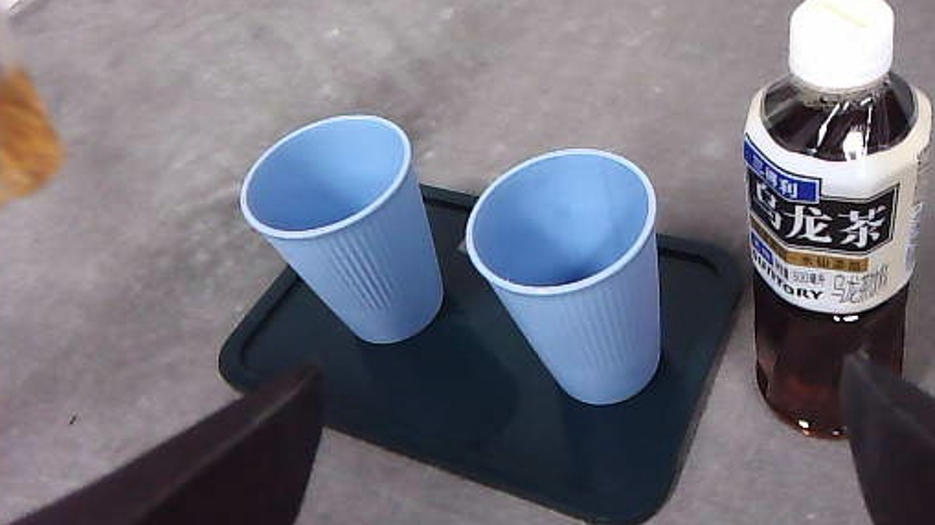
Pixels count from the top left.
From the end effector fingertips to the cups it is 274 mm.
The side of the gripper that the held bottle is on is the left.
Along the tool axis, the held bottle sits beyond the tool tip by 215 mm.
